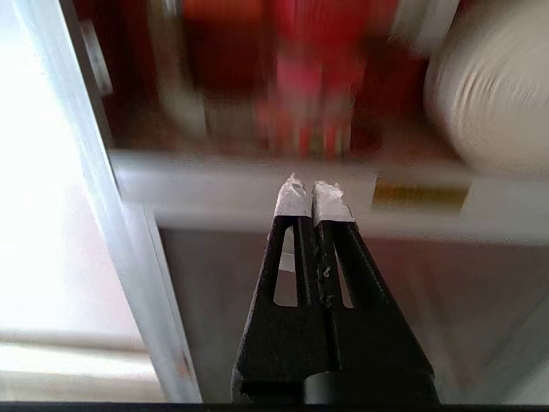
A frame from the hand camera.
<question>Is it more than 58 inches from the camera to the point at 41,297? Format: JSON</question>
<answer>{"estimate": false}</answer>
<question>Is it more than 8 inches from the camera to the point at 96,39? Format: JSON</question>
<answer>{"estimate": true}</answer>
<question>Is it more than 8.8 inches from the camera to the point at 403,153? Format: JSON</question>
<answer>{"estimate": true}</answer>
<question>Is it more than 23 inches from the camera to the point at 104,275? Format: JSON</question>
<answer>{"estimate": true}</answer>
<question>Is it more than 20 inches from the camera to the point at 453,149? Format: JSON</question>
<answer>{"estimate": false}</answer>
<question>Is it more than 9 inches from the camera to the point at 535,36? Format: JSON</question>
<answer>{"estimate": true}</answer>
